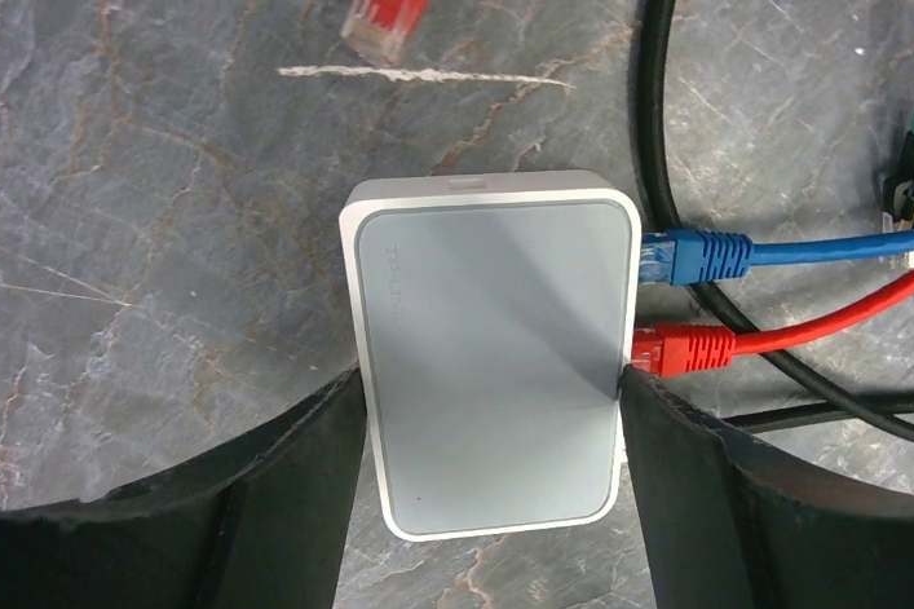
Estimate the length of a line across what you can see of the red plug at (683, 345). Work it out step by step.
Actual span ≈ 1.3 cm
Endpoints: (683, 325), (683, 373)
Apparent span = 373 − 325 = 48 px
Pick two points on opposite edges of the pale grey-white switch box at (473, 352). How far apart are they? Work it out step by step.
Actual span ≈ 6.7 cm
Endpoints: (361, 364), (629, 337)
Apparent span = √((629 − 361)² + (364 − 337)²) = 269 px
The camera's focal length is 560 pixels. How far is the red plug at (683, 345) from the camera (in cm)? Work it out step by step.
Distance from the camera = focal length × actual span ÷ apparent span = 560 × 1.3 ÷ 48 = 15.2 cm
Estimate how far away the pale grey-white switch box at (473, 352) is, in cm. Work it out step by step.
Distance from the camera = focal length × actual span ÷ apparent span = 560 × 6.7 ÷ 269 = 13.9 cm
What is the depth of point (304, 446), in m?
0.097
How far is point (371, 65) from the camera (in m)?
0.130
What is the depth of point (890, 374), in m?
0.190
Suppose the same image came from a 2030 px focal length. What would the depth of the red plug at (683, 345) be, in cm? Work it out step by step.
Distance from the camera = focal length × actual span ÷ apparent span = 2030 × 1.3 ÷ 48 = 55.0 cm
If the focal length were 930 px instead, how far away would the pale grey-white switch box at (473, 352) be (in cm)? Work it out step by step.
Distance from the camera = focal length × actual span ÷ apparent span = 930 × 6.7 ÷ 269 = 23.2 cm
